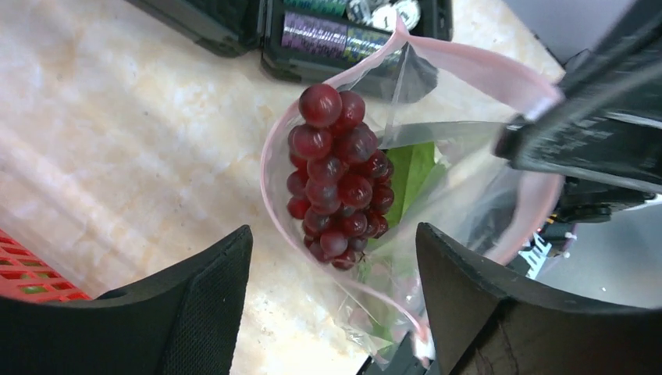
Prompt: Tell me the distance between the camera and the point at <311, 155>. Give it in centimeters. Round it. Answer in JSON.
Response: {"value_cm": 17}

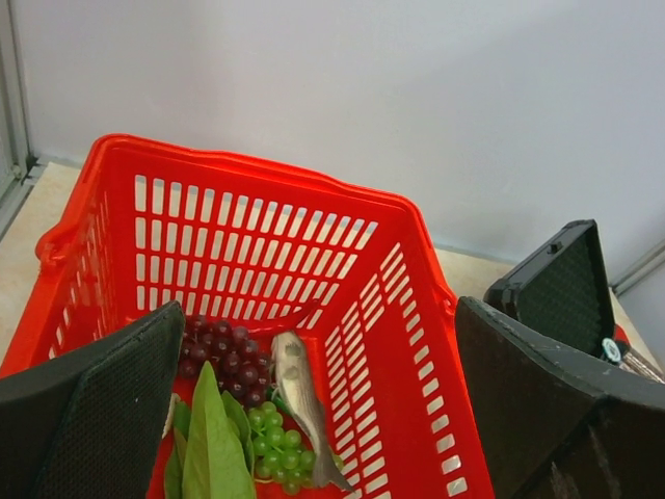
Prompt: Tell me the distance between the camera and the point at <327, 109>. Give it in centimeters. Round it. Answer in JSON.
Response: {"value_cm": 67}

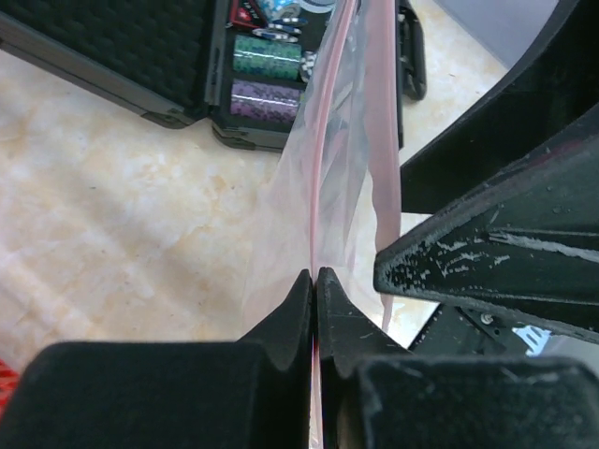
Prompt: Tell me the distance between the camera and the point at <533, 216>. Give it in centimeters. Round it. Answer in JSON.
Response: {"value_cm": 10}

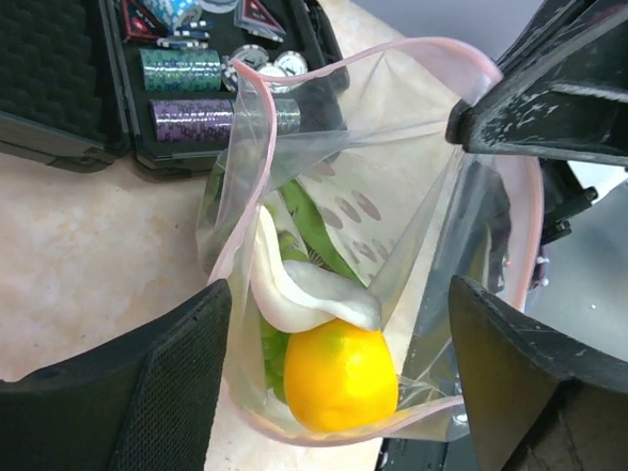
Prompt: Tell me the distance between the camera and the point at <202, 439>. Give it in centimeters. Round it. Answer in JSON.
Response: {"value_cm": 12}

